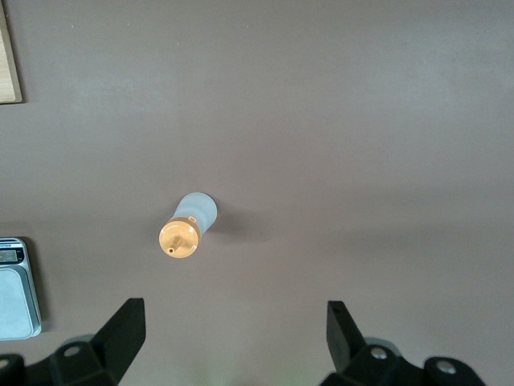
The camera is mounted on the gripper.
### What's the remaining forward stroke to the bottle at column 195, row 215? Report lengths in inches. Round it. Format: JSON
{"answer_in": 12}

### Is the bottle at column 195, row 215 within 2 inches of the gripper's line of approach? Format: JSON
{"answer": false}

